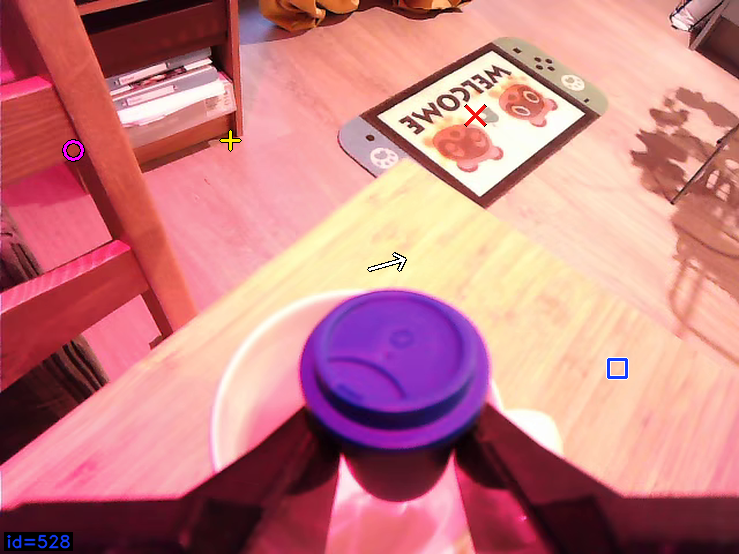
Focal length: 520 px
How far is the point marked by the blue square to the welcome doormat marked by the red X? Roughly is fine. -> 137 centimetres.
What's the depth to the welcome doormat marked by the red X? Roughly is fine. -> 151 centimetres.
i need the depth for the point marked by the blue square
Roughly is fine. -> 26 centimetres.
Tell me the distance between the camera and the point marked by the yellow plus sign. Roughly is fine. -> 129 centimetres.
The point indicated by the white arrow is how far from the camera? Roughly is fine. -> 28 centimetres.
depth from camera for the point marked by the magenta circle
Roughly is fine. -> 32 centimetres.
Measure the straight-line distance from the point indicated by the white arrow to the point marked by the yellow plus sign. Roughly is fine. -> 113 centimetres.
